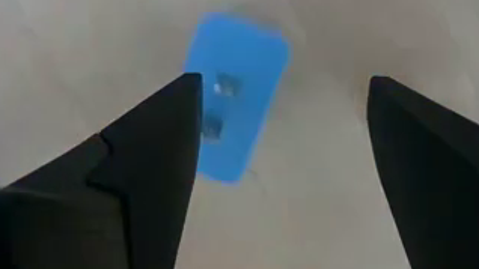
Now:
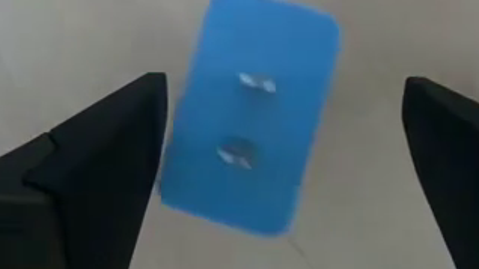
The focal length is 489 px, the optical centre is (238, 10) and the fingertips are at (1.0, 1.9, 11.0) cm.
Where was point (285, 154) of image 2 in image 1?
[243, 129]
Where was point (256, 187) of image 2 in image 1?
[223, 152]
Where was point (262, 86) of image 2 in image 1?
[225, 94]
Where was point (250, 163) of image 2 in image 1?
[223, 135]
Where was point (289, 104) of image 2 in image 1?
[250, 98]
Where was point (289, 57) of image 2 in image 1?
[254, 63]
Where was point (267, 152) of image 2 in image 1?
[230, 128]
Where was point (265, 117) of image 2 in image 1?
[232, 106]
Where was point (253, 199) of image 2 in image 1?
[220, 159]
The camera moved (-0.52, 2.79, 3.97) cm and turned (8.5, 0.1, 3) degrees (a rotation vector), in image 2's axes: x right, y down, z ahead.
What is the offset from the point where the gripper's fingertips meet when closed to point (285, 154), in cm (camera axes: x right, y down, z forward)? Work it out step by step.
In image 1: (243, 129)
Lens distortion: small
With the camera's turn undone = (243, 129) rotated by (-8.5, -0.1, -3) degrees = (251, 209)
Shift in y = 209 - 154 = 55 px
Pixels from centre = 209 - 10 = 199 px
Depth = (focal length * move down - pixels from centre * move ahead) / shift = (489 * 2.79 - 199 * 3.97) / 55 = (1364.31 - 790.03) / 55 = 574.28 / 55 = 10.4 cm
Right of the camera = (x - centre x) * depth / focal length = (285 - 238) * 10.4 / 489 = 1.0 cm
Down from the camera = (y - centre y) * depth / focal length = (154 - 10) * 10.4 / 489 = 3.1 cm
Offset = (right, down, depth) - fingertips = (1.0, 3.1, 10.4) - (1.0, 1.9, 11.0) = (0.0, 1.2, -0.6) cm
Between the fingers? yes
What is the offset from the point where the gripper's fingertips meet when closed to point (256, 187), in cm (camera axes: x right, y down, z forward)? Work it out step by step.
In image 1: (223, 152)
Lens distortion: small
With the camera's turn undone = (223, 152) rotated by (-8.5, -0.1, -3) degrees = (231, 235)
Shift in y = 235 - 187 = 48 px
Pixels from centre = 235 - 10 = 225 px
Depth = (focal length * move down - pixels from centre * move ahead) / shift = (489 * 2.79 - 225 * 3.97) / 48 = (1364.31 - 893.25) / 48 = 471.06 / 48 = 9.8 cm
Right of the camera = (x - centre x) * depth / focal length = (256 - 238) * 9.8 / 489 = 0.4 cm
Down from the camera = (y - centre y) * depth / focal length = (187 - 10) * 9.8 / 489 = 3.5 cm
Offset = (right, down, depth) - fingertips = (0.4, 3.5, 9.8) - (1.0, 1.9, 11.0) = (-0.6, 1.6, -1.2) cm
Between the fingers? maybe
